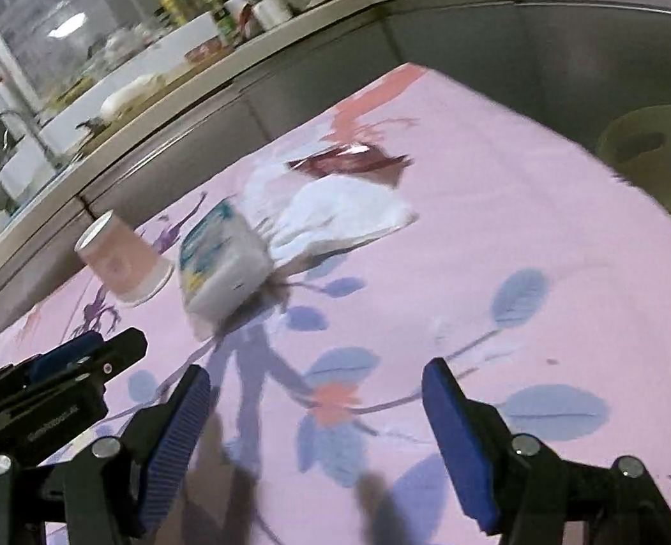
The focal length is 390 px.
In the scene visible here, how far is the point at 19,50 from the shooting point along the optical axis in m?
0.87

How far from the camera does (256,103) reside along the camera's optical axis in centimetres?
73.9

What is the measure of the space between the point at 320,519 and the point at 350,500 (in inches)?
0.69

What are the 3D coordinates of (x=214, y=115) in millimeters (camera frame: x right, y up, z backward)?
(-238, 313, -711)

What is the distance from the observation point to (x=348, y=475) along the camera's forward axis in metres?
0.17

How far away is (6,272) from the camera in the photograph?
0.61m

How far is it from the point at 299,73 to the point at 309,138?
39.1 centimetres

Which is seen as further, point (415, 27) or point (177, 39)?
point (177, 39)

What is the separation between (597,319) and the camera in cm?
15.8

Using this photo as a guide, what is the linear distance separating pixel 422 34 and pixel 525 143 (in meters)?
0.60

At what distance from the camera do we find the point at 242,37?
99.2cm

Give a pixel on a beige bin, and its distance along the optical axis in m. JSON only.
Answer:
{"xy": [631, 142], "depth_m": 0.294}

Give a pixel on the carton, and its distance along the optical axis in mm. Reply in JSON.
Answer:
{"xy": [223, 267], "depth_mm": 251}

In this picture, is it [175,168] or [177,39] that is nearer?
[175,168]

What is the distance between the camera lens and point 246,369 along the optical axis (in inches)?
9.38

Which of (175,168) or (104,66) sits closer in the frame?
(175,168)

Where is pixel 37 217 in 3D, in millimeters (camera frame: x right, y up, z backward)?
(-587, 110, -608)

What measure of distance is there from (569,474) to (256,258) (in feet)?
0.71

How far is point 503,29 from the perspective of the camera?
526mm
